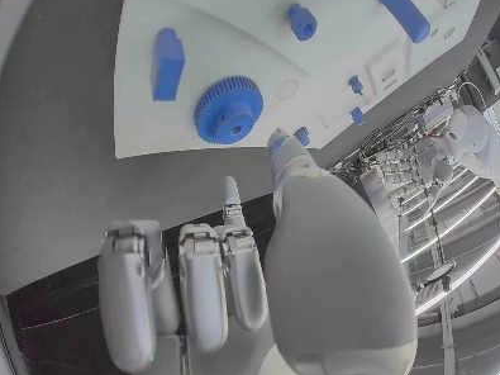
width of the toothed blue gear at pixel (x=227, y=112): 5.8 cm
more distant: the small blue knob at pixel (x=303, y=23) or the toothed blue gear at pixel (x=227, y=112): the toothed blue gear
